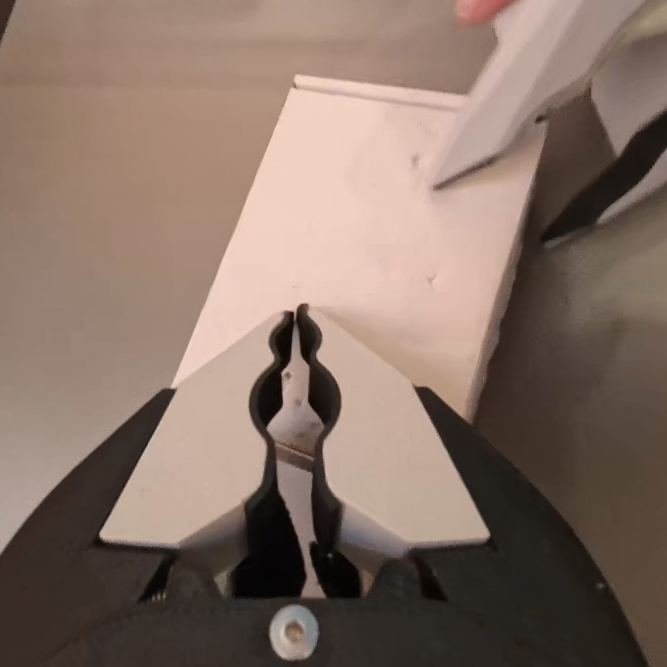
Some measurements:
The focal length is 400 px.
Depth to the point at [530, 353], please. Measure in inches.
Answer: 7.5 inches
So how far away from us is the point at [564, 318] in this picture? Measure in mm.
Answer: 192 millimetres
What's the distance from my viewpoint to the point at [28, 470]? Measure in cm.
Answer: 20.2 centimetres
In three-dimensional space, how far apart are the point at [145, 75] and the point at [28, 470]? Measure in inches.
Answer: 10.3 inches
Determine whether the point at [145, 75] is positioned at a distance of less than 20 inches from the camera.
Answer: yes
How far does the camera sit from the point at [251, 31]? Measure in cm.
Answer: 26.5 centimetres
